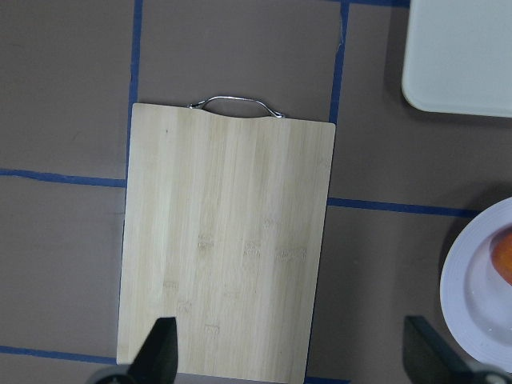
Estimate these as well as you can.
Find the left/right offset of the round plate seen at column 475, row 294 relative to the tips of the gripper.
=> It comes to 25.5 centimeters to the right.
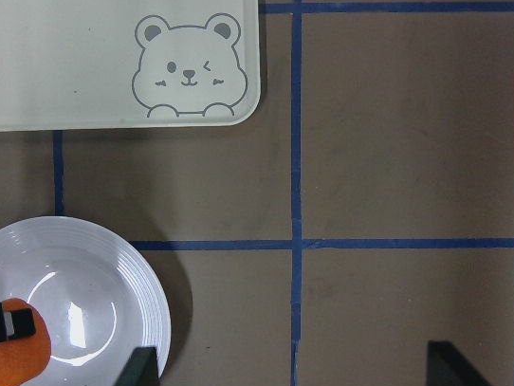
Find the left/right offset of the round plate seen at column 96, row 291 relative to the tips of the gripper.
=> It comes to 17.9 centimeters to the left.
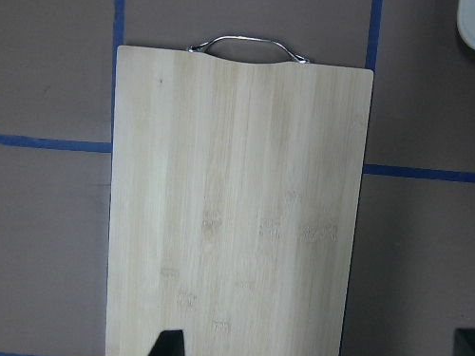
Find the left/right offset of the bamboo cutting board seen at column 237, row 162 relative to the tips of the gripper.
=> It comes to 5.8 centimeters to the left.
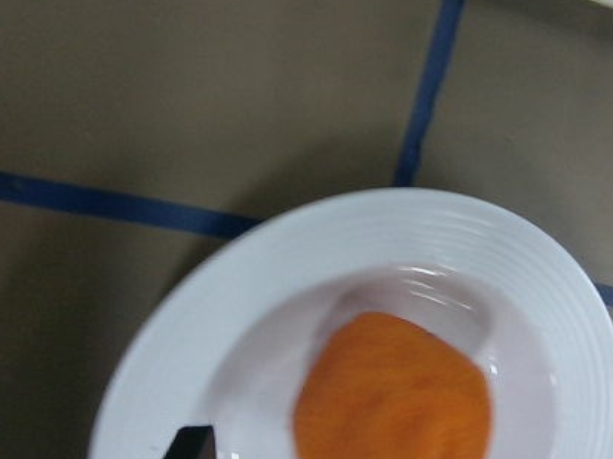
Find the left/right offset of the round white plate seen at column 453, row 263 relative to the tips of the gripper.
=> It comes to 2.1 centimeters to the right.
